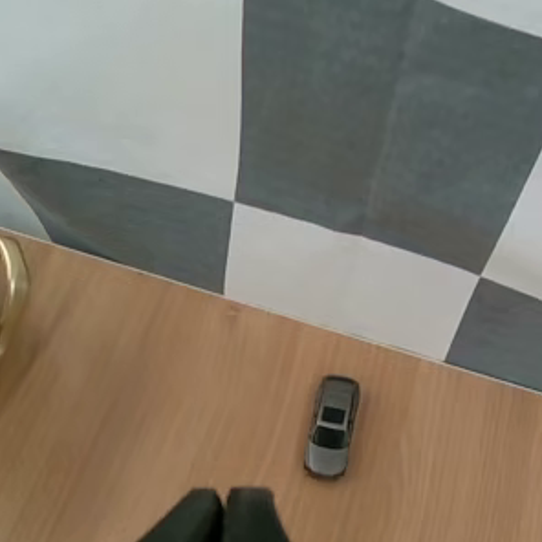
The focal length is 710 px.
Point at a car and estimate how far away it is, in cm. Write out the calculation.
Location: (334, 414)
Opposite edges: (323, 477), (341, 376)
Size in pixels = √((341 − 323)² + (477 − 376)²) = 103 px
Physical size ≈ 6.3 cm
Distance from the camera = focal length × physical size ÷ size in pixels = 710 × 6.3 ÷ 103 = 43.4 cm
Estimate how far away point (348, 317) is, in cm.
47.5
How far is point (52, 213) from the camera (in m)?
0.478
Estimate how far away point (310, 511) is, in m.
0.425
